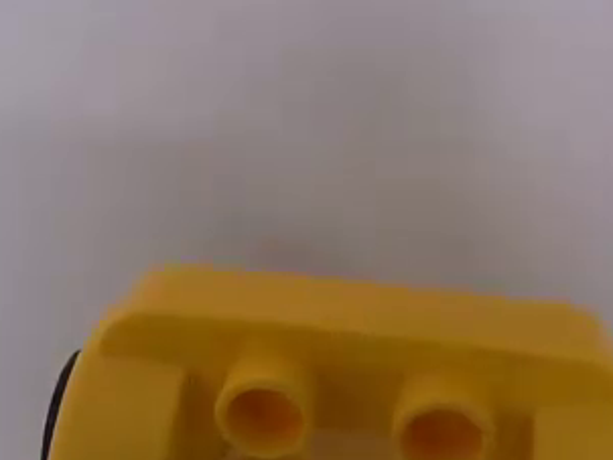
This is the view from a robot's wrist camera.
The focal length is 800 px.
**What is the Euclidean distance between the surface at (94, 41) and the surface at (348, 225)? Tell me briefly.**
Just about 5.0 cm.

**How far back from the lens is the surface at (303, 132)? Answer in a sentence.**
The depth is 12.6 cm.

**the surface at (137, 47) further from lens than the surface at (254, 438)
Reply YES or NO.**
YES

**Measure how far the surface at (21, 290) and the surface at (303, 132) are from each other. Tell me briefly.**
Approximately 5.6 cm.

**the depth at the surface at (94, 41)? Answer in a sentence.**
I'd estimate 12.7 cm.

**What is the Euclidean distance between the surface at (137, 47) and the surface at (120, 41)? Tell me briefly.**
Roughly 0.3 cm.

**i need the depth for the surface at (120, 41)
Answer in a sentence.**
I'd estimate 12.6 cm.

**Depth estimate for the surface at (348, 225), please. Answer in a sentence.**
The surface at (348, 225) sits about 12.9 cm away.

